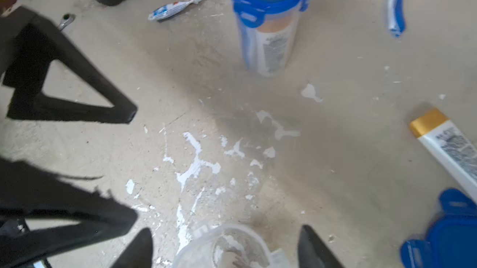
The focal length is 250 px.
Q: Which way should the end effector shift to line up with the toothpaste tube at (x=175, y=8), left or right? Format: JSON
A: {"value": "left"}
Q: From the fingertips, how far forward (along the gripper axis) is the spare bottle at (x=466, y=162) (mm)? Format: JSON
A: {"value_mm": 149}
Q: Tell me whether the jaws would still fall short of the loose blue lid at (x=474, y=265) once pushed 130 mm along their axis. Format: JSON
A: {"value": false}
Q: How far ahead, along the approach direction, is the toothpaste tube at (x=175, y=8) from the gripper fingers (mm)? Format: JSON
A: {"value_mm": 371}
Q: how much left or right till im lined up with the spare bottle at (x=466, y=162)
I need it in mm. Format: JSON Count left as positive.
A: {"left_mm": -260}
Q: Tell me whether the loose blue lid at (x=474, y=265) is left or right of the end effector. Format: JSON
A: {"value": "right"}
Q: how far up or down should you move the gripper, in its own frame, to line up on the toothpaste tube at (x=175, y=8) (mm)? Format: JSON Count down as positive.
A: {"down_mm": -33}
